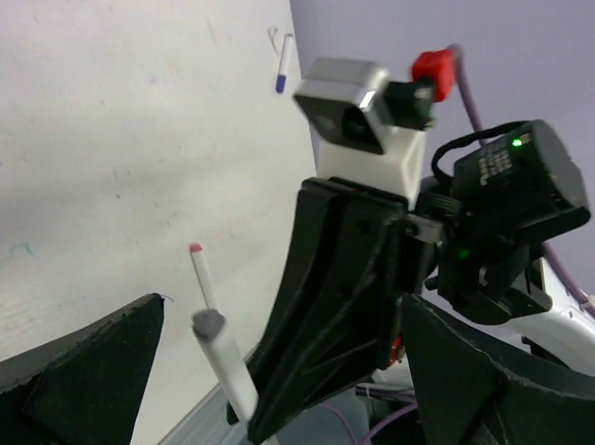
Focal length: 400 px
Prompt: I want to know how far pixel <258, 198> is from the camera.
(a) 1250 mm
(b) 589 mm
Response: b

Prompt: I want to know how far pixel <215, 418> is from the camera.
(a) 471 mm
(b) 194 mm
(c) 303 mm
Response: a

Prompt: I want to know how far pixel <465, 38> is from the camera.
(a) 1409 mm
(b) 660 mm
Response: b

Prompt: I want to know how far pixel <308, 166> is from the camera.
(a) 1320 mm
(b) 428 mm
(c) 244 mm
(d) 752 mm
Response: d

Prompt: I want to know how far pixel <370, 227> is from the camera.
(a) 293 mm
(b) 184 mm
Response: b

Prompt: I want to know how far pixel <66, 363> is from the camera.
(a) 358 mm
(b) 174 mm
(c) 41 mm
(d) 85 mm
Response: d

